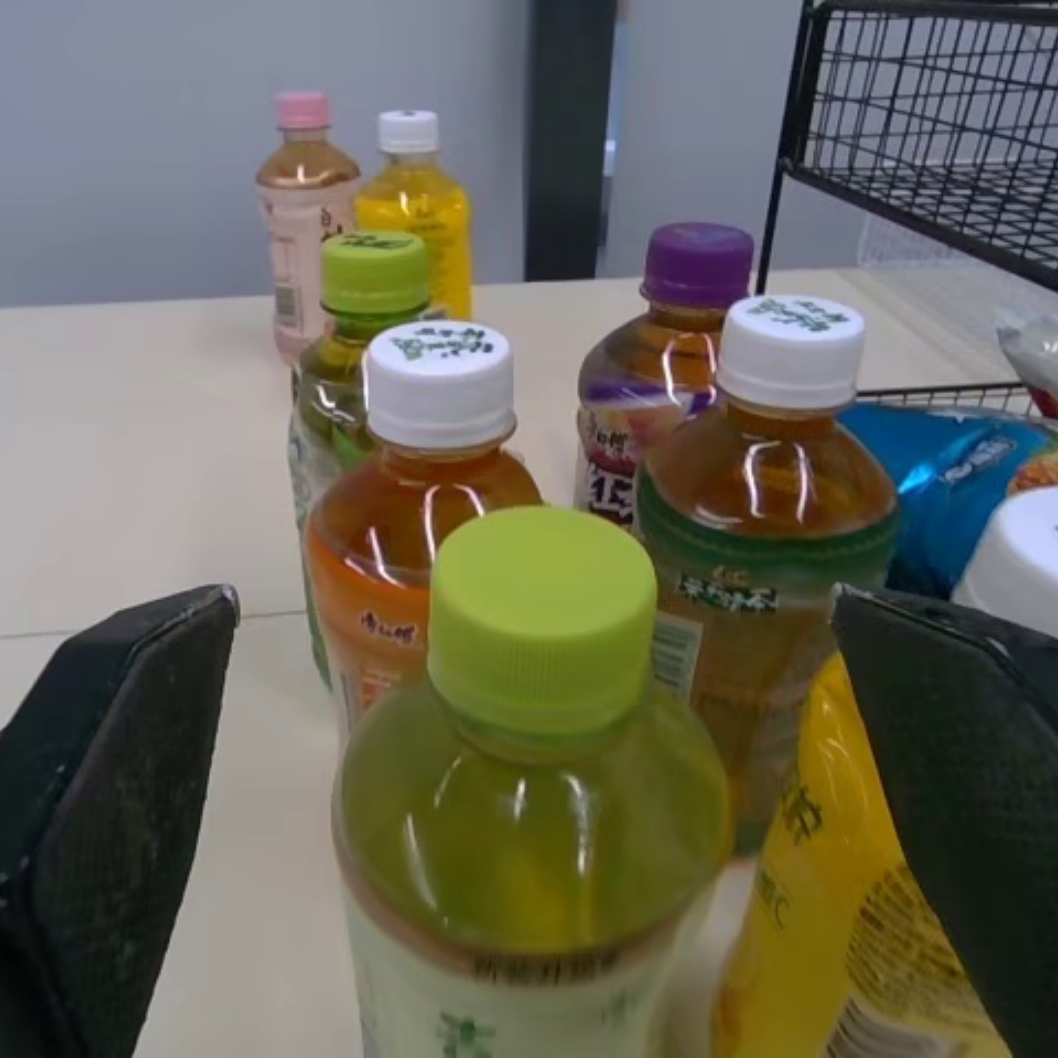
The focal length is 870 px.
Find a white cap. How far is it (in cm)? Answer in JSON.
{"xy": [439, 375], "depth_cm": 16.6}
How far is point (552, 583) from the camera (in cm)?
11.0
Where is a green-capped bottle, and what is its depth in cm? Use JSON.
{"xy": [532, 814], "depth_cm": 11.5}
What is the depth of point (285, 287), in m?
0.516
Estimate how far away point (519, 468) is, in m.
0.189
